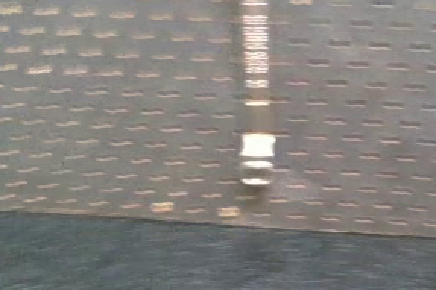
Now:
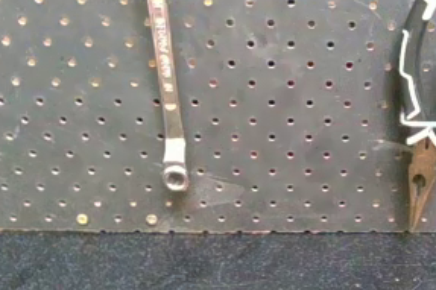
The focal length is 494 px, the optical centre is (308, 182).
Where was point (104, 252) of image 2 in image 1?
[183, 241]
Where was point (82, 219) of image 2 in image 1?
[161, 208]
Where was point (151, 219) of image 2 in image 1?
[225, 212]
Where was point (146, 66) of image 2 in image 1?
[232, 62]
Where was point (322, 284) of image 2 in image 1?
[397, 288]
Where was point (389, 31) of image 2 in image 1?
out of view
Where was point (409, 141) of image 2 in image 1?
out of view
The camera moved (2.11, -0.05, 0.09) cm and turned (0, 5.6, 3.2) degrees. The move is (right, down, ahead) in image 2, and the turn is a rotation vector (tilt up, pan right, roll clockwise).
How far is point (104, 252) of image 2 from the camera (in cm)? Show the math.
In image 1: (183, 241)
Lens distortion: small
Corrected for the turn = (183, 241) rotated by (0, -5.6, -3.2) degrees = (134, 251)
Disparity in x = 134 − 104 = 30 px
Pixels from centre = 134 − 308 = -174 px
Depth = (focal length × move right − pixels from centre × move ahead) / disparity = (494 × 2.11 − (-174) × 0.09) / 30 = (1042.34 − (-15.66)) / 30 = 1058 / 30 = 35.3 cm
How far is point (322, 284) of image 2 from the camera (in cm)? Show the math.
In image 1: (397, 288)
Lens distortion: small
Corrected for the turn = (397, 288) rotated by (0, -5.6, -3.2) degrees = (354, 283)
Disparity in x = 354 − 322 = 32 px
Pixels from centre = 354 − 308 = 46 px
Depth = (focal length × move right − pixels from centre × move ahead) / disparity = (494 × 2.11 − 46 × 0.09) / 32 = (1042.34 − 4.14) / 32 = 1038.2 / 32 = 32.4 cm
